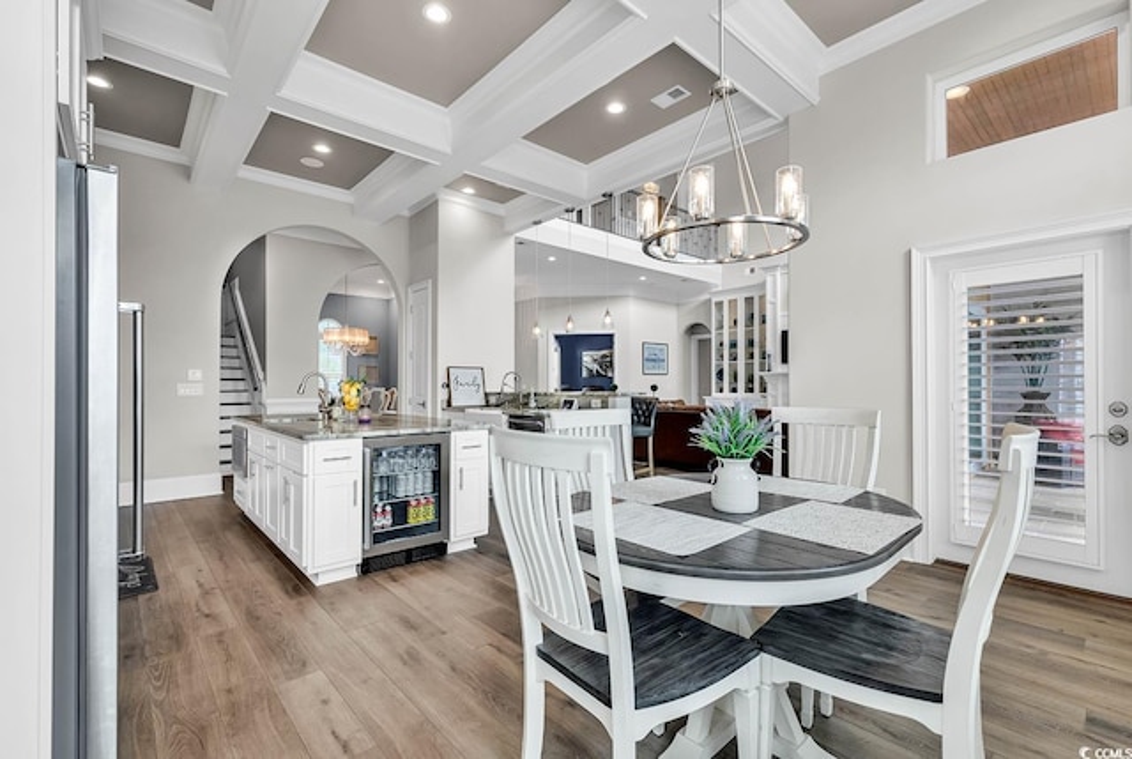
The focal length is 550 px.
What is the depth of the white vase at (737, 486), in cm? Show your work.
Endpoints: (734, 458), (735, 515)
Actual span ≈ 18.9 cm
Span in pixels = √((735 − 734)² + (515 − 458)²) = 57 px
Distance from the camera = focal length × actual span / span in pixels = 550 × 18.9 / 57 = 182.4 cm
